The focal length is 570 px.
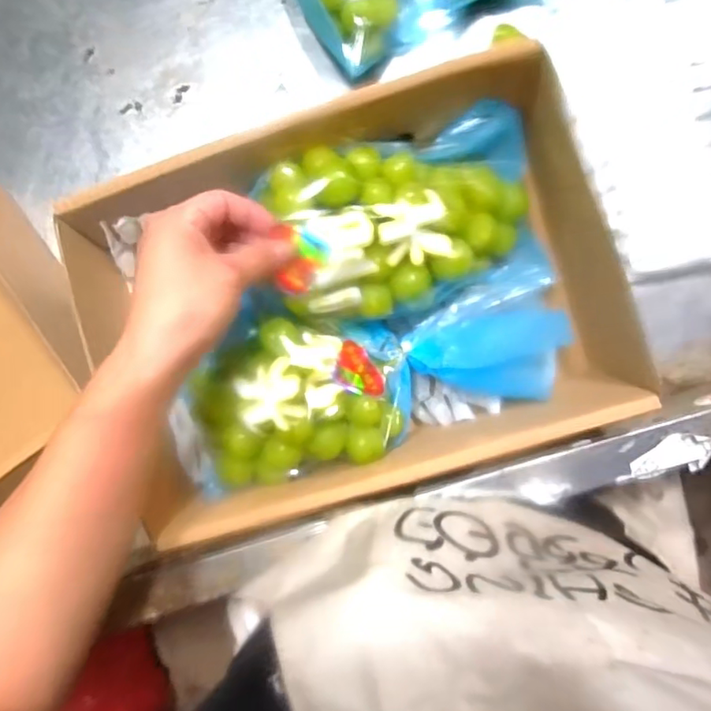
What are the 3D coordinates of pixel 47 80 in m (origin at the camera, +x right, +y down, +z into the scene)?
(-0.267, -0.239, 0.492)

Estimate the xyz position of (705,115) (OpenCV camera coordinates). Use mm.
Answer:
(270, -185, 437)

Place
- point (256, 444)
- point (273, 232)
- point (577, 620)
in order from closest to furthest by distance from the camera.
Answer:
point (577, 620), point (273, 232), point (256, 444)

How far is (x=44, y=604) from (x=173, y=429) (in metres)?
0.19

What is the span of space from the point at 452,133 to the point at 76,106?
0.33 meters

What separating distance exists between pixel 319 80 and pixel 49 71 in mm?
235

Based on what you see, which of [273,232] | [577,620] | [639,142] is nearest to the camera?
[577,620]

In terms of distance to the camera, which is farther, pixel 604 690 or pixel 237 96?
pixel 237 96

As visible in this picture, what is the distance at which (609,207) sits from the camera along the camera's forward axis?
1.543 feet

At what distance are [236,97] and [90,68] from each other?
131 millimetres

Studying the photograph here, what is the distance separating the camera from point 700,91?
428mm

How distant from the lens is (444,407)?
0.44 m

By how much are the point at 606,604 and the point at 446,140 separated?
0.34 meters

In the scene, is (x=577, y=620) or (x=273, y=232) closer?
(x=577, y=620)

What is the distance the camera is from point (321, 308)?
375mm

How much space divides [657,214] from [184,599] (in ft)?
1.54

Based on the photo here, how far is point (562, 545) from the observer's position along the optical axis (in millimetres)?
298

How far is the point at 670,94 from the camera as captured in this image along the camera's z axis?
1.434 ft

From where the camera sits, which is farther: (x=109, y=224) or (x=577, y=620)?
(x=109, y=224)

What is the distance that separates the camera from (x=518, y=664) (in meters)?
0.19

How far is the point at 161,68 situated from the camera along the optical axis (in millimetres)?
496

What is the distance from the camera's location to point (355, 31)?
430 millimetres

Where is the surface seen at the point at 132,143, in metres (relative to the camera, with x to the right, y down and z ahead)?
(-0.193, -0.185, 0.492)
